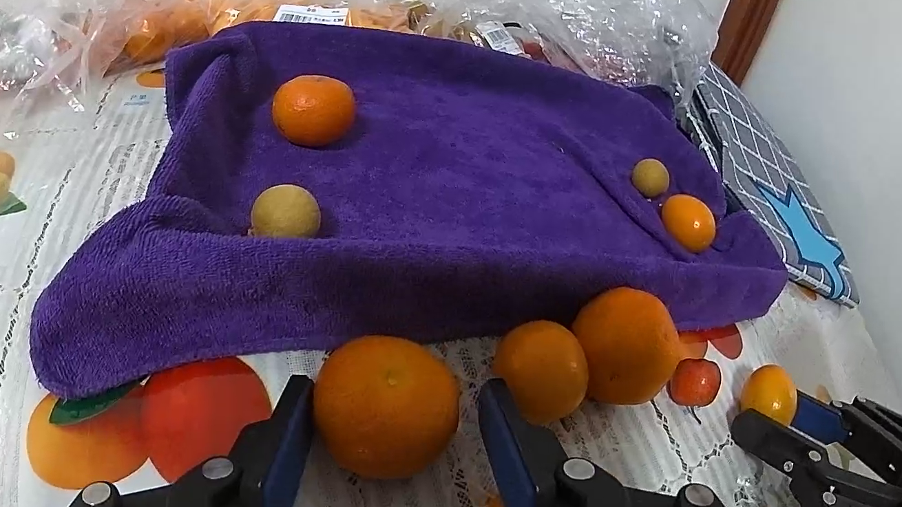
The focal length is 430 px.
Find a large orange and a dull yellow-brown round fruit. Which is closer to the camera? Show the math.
Large orange: at (383, 397), depth: about 10.0 cm
Dull yellow-brown round fruit: at (284, 211), depth: about 14.3 cm
Comparison: 10.0 < 14.3
Answer: large orange
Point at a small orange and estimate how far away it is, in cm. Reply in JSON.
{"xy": [310, 109], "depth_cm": 18.2}
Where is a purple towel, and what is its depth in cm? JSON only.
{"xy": [479, 199], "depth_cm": 20.0}
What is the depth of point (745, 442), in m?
0.136
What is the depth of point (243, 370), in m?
0.126
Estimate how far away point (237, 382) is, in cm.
12.3
